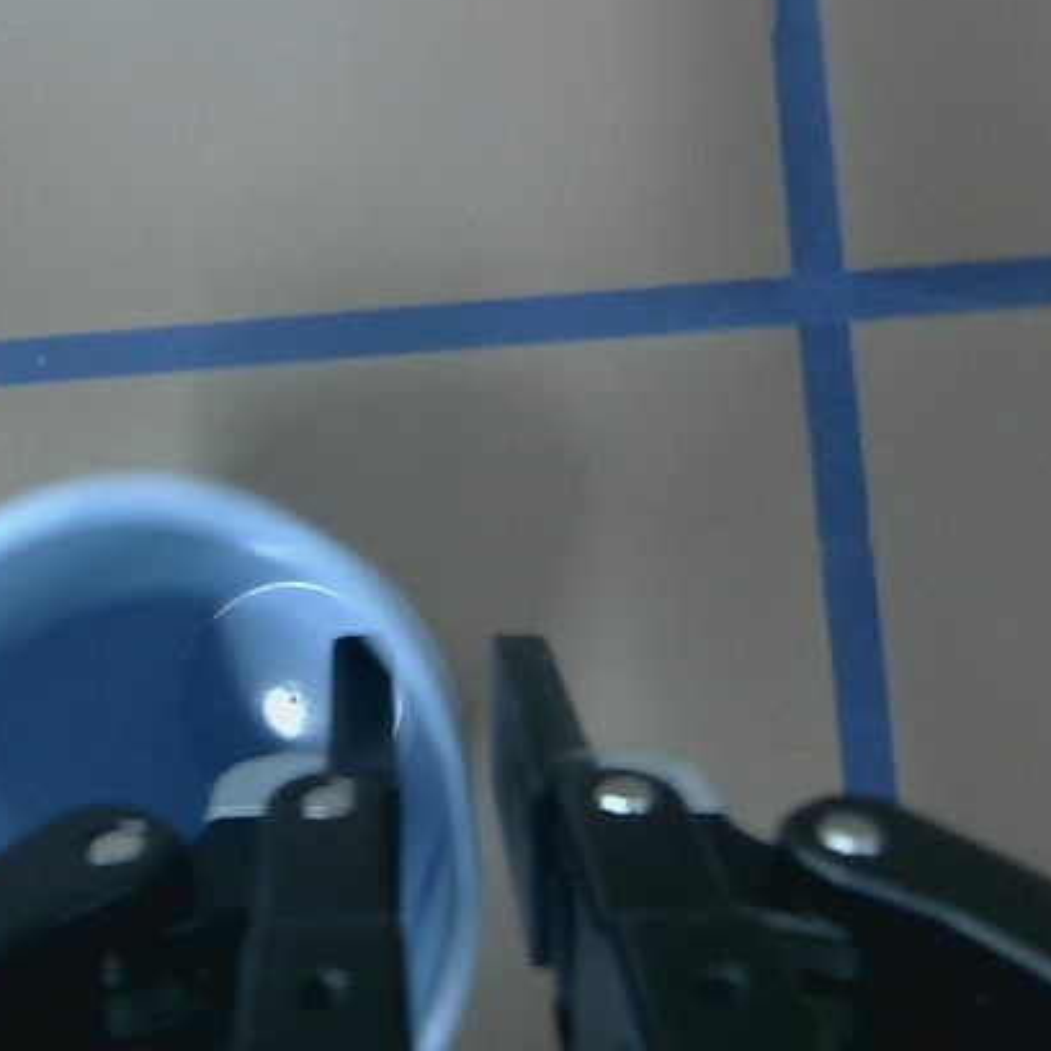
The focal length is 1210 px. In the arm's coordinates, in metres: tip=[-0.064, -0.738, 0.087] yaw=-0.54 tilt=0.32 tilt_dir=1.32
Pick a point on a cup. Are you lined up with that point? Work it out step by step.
Cup: pixel (117, 637)
Spot straight below the gripper: (445, 720)
Gap right in the picture ≈ -0.059 m
Gap up in the picture ≈ 0.008 m
Picture right, in the arm's axes = (cos(yaw), sin(yaw)) = (cos(-0.54), sin(-0.54)) = (0.858, -0.514)
Picture up, in the arm's axes = (-sin(yaw), cos(yaw)) = (0.514, 0.858)
Move = gap right * picture right + gap up * picture up = -0.059 * (0.858, -0.514) + 0.008 * (0.514, 0.858) = (-0.047, 0.037) m
Target = tip + move = (-0.064, -0.738) + (-0.047, 0.037) = (-0.111, -0.701) m
Length of the move = sqrt((-0.047)^2 + 0.037^2) = 0.060 m
Lined up (within 0.02 m)? 0.060 >= 0.02, so no
